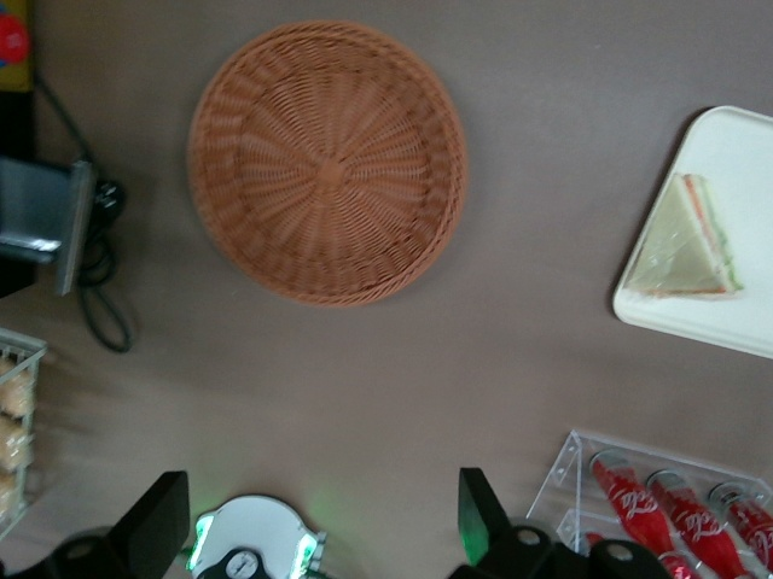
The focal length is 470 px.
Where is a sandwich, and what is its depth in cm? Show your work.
Position in the image: (685, 246)
Endpoints: (683, 174), (683, 297)
Size in pixels = 297 - 174 = 123 px
True size ≈ 15.2 cm
Depth = focal length · true size / size in pixels = 470 · 15.2 / 123 = 58.1 cm
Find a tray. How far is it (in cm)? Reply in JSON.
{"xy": [738, 182], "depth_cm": 53.7}
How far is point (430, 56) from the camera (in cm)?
50.1
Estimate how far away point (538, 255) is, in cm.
57.4
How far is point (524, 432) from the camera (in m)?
0.662
